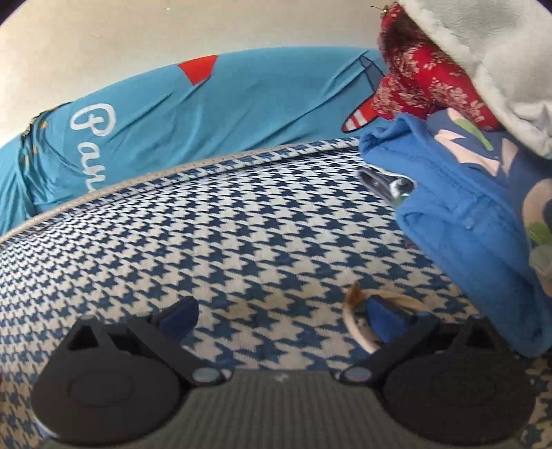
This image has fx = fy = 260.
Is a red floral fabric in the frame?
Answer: yes
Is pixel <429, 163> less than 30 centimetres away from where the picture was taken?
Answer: yes
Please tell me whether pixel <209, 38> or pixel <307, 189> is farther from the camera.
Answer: pixel <209, 38>
